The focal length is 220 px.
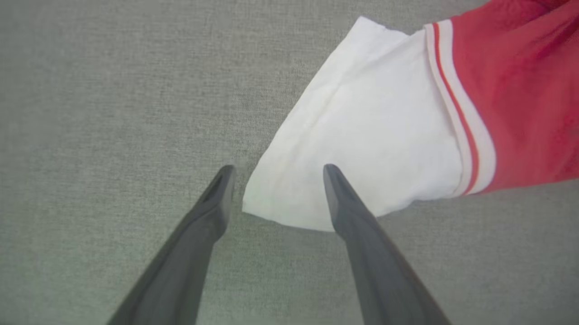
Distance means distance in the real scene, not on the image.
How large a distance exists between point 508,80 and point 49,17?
31.6 centimetres

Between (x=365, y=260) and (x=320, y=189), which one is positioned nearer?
(x=365, y=260)

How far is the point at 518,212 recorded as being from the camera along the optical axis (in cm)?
13.5

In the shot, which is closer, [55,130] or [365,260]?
[365,260]

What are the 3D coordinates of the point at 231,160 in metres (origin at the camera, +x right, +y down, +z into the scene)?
(-0.034, 0.003, 0.135)

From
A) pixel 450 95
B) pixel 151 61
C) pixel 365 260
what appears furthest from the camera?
pixel 151 61

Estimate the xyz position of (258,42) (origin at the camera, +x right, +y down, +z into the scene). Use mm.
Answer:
(-19, -76, 147)

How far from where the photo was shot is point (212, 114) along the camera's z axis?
0.138m

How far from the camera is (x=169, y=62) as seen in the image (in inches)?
5.69

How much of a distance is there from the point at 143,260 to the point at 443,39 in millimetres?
224

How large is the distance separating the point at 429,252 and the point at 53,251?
0.759 ft

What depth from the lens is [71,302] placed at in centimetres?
12.6

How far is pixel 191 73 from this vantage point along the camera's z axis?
0.469 ft

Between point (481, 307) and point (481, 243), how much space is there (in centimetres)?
4.1

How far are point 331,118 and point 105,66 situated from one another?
154 millimetres

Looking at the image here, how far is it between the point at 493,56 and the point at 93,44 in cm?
26.0

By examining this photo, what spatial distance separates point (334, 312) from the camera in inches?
5.12

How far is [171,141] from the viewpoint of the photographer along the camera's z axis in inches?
5.36

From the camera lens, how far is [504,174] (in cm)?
10.8

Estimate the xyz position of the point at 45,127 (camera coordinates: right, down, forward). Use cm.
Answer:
(-15.9, -1.9, 13.7)

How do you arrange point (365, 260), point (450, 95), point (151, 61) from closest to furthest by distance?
point (365, 260) < point (450, 95) < point (151, 61)

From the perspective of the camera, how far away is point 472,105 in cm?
11.8

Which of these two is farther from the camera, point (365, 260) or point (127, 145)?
point (127, 145)
